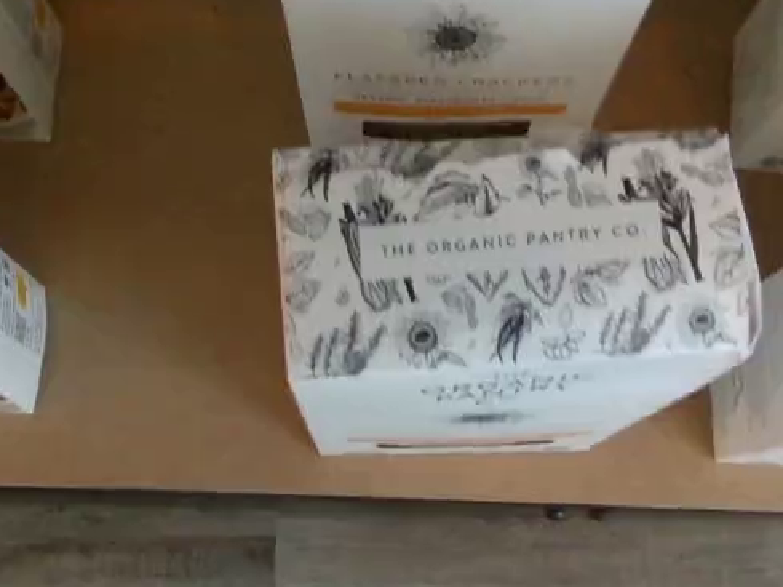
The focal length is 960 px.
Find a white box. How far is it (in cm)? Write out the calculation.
Position in the image: (512, 287)
Opposite edges: (281, 308), (757, 274)
Size in pixels = √((757 - 281)² + (308 - 274)²) = 477 px
Physical size ≈ 12.3 cm
Distance from the camera = focal length · physical size / size in pixels = 960 · 12.3 / 477 = 24.8 cm
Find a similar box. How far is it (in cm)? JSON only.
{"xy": [459, 47], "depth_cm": 33.8}
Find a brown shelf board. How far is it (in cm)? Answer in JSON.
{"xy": [154, 399], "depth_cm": 42.9}
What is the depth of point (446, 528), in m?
0.489
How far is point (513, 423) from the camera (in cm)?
32.8
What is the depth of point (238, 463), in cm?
42.4
